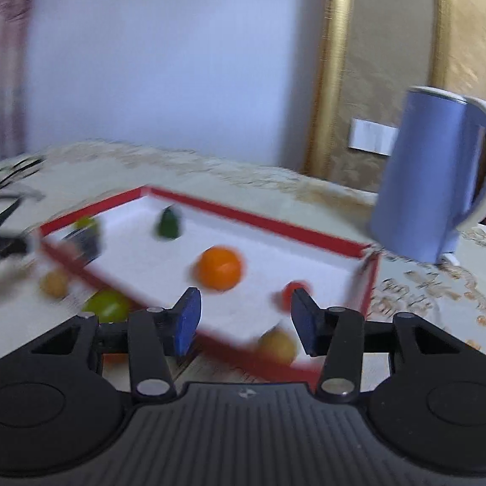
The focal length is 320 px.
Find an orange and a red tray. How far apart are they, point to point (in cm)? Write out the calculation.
Orange: pixel (219, 268), depth ≈ 27.4 cm
Red tray: pixel (258, 219), depth ≈ 37.4 cm
Offset in the image plane ≈ 5.8 cm
Depth offset = 37.4 − 27.4 = 10.0 cm
Straight-line distance = √(offset in the image plane² + depth offset²) = √(5.8² + 10.0²) = 11.6 cm
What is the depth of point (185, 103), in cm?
101.8
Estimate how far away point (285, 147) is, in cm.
102.6
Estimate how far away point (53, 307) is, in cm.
23.0
